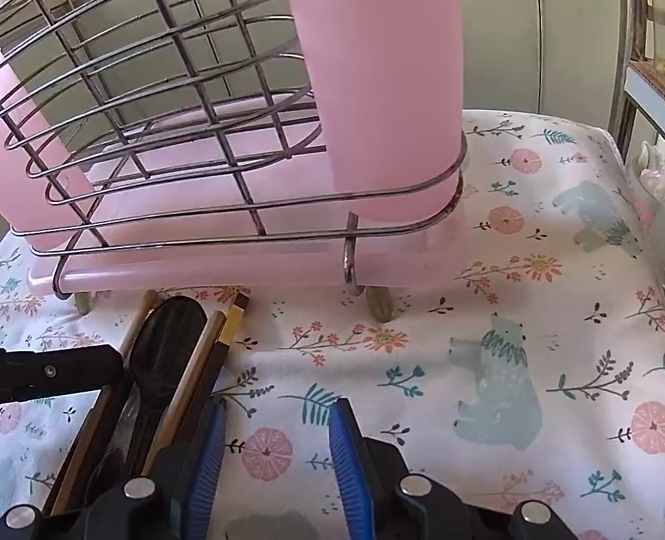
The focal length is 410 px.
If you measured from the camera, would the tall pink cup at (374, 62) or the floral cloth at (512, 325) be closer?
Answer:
The tall pink cup
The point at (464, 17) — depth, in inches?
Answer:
Approximately 29.6 in
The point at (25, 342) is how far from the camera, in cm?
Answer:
Approximately 21.6 cm
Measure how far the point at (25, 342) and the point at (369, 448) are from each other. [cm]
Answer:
Approximately 24.9 cm
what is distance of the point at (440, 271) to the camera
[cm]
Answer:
Approximately 16.6 cm
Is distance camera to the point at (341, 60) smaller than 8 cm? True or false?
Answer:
False
